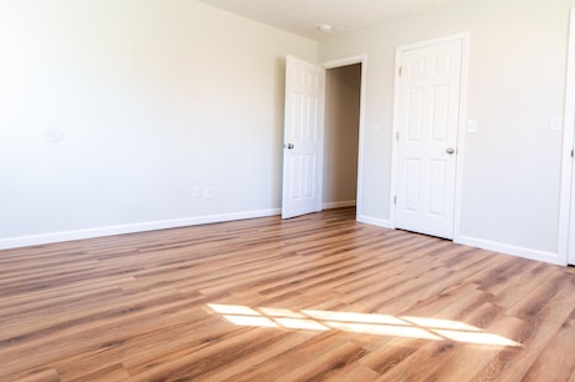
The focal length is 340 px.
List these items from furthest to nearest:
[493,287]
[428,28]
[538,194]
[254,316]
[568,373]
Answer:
[428,28]
[538,194]
[493,287]
[254,316]
[568,373]

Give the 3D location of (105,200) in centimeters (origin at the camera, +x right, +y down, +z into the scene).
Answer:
(-171, 7, 347)

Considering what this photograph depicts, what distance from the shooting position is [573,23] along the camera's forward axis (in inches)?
98.2

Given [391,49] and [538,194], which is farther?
[391,49]

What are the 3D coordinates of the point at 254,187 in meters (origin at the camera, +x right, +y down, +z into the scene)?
(-0.40, -0.06, 4.51)

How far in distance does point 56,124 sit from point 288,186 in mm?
2499

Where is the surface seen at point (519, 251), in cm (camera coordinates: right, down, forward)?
(207, 53, 295)

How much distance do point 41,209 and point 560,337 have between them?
12.4ft

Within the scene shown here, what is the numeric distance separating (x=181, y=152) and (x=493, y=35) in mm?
3361

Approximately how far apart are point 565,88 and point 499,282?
1.71m

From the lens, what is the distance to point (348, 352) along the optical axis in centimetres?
157

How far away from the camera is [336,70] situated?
512 cm

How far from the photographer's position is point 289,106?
4370 millimetres

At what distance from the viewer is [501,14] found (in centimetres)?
290

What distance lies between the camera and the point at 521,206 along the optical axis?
2.92 metres

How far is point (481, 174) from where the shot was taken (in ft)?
10.4

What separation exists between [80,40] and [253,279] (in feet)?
8.60

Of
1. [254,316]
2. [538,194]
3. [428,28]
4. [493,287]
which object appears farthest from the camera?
[428,28]

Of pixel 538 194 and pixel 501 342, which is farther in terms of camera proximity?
pixel 538 194

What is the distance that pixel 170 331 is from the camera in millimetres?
1770

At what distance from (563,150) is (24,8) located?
456cm

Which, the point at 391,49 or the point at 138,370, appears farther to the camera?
the point at 391,49

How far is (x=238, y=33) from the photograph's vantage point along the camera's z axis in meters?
4.08
